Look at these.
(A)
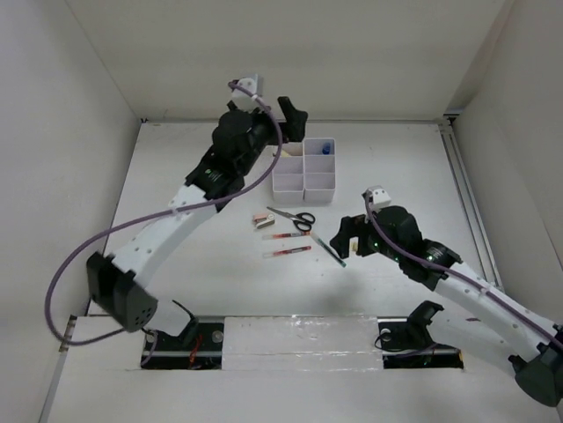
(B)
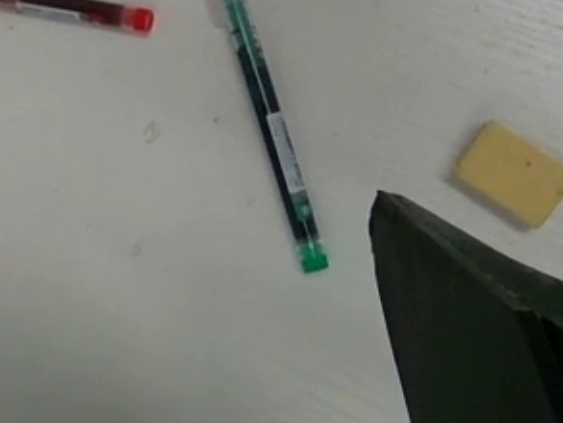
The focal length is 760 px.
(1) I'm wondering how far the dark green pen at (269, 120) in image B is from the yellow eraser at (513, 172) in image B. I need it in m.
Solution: 0.084 m
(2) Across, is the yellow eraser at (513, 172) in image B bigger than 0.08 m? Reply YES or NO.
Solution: NO
